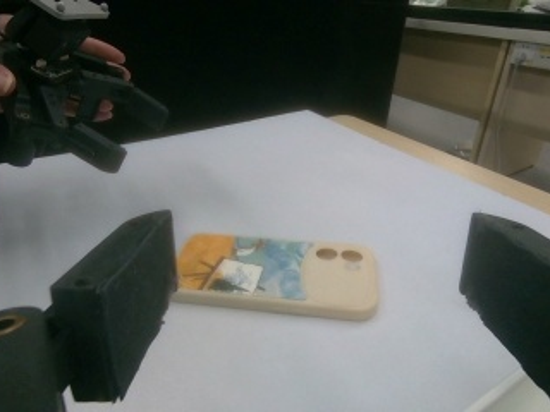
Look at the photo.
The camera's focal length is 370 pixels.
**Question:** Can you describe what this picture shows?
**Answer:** A cream phone case with a colourful painted design lies on a white-covered table between open dark gripper jaws, while a hand and another dark gripper device appear at the upper left.

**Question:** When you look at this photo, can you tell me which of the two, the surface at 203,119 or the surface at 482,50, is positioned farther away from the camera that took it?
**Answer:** The surface at 482,50

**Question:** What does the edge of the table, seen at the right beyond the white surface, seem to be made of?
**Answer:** It seems to be made of light-coloured wood.

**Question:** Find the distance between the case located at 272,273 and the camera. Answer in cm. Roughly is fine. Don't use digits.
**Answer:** Thirty centimetres

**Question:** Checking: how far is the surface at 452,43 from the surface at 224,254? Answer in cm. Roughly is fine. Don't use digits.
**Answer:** One hundred seventy-nine centimetres

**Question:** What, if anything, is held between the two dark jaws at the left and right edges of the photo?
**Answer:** The jaws are open and are not holding anything.

